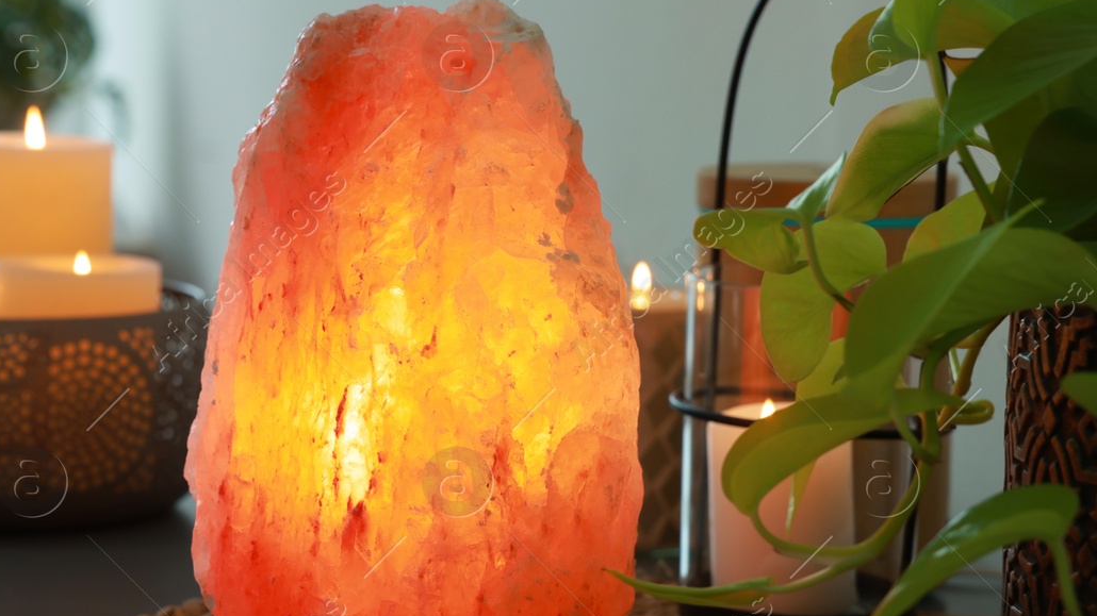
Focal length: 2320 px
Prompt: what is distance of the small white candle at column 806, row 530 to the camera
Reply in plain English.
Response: The small white candle at column 806, row 530 appears at a camera distance of 85.4 cm.

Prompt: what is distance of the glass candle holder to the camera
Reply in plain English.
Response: The glass candle holder appears at a camera distance of 85.5 cm.

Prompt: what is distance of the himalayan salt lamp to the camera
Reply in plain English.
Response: The himalayan salt lamp appears at a camera distance of 72.4 cm.

